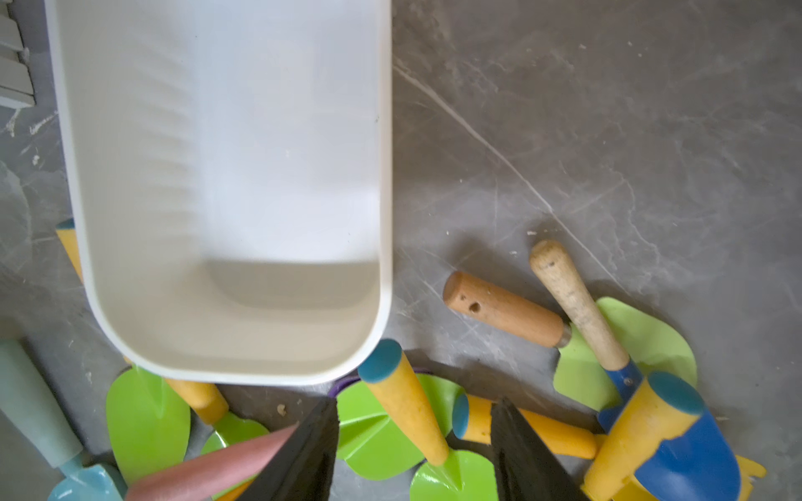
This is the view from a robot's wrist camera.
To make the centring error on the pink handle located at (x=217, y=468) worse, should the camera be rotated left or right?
right
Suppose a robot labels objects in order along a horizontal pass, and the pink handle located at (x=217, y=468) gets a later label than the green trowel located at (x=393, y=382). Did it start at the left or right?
right
